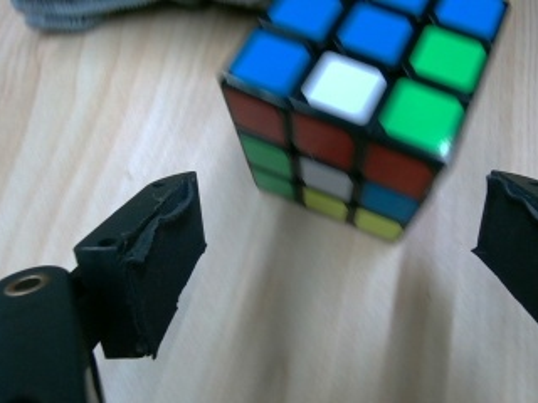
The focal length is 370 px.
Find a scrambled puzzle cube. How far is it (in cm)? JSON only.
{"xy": [350, 79], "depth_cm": 8.3}
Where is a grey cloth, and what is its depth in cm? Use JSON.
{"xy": [78, 15], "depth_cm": 15.8}
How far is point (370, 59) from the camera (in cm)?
8.5
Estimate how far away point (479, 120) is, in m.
0.148
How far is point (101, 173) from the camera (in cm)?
13.7
